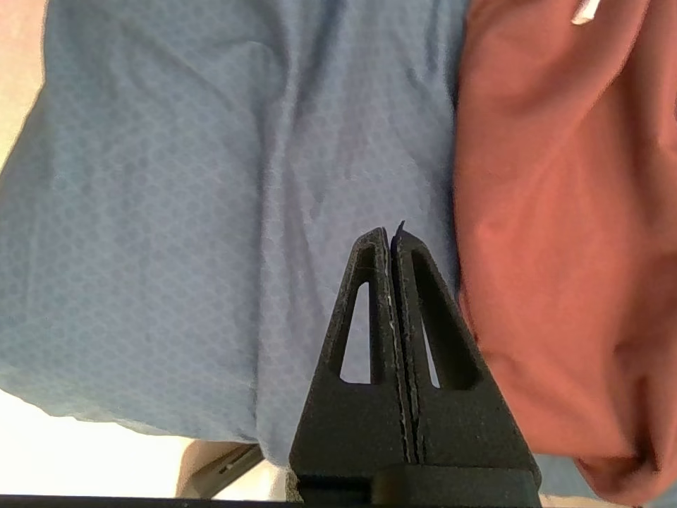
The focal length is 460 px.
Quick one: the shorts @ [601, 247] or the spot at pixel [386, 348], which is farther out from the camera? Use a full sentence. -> For the spot at pixel [386, 348] versus the shorts @ [601, 247], the deeper object is the shorts @ [601, 247].
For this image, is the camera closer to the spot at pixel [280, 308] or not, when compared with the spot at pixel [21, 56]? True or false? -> True
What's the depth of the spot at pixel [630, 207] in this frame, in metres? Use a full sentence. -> The estimated depth of the spot at pixel [630, 207] from the camera is 0.285 metres.
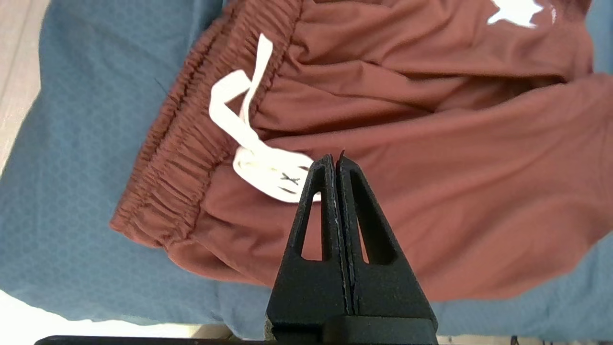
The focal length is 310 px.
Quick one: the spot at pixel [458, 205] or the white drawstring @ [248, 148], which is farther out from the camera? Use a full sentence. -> For the white drawstring @ [248, 148] versus the spot at pixel [458, 205], the deeper object is the spot at pixel [458, 205].
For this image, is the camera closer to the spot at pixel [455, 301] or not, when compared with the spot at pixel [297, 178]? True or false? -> False
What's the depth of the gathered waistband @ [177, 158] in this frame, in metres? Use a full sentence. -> The estimated depth of the gathered waistband @ [177, 158] from the camera is 0.195 metres.
